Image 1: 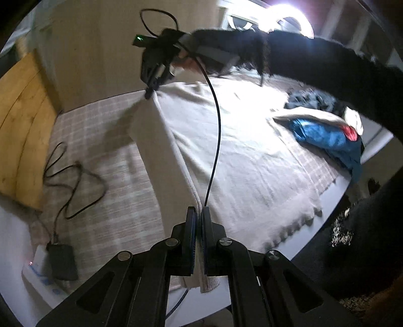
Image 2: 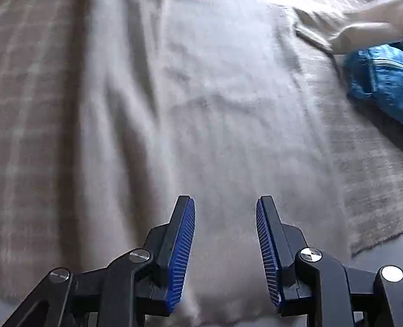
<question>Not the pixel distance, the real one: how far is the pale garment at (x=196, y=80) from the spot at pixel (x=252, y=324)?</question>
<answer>9.3 in</answer>
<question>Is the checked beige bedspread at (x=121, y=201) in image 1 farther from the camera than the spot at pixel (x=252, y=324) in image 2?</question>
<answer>yes</answer>
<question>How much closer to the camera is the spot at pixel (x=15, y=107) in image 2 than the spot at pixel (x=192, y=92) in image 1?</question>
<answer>9.5 in</answer>
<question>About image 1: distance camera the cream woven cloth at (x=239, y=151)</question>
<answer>14.4 in</answer>
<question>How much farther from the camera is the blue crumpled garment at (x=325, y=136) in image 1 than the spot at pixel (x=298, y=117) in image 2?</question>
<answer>5.7 in</answer>
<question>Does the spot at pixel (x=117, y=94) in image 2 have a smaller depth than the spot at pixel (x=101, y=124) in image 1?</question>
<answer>yes</answer>
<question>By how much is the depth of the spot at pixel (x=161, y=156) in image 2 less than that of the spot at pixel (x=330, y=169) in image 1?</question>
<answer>7.9 in</answer>
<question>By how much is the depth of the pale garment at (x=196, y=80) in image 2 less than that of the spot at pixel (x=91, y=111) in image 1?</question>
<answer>3.8 in</answer>
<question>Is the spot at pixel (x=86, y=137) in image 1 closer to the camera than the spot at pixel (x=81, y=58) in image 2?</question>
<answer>no</answer>
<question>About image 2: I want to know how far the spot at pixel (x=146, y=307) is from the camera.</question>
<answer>2.8 in</answer>
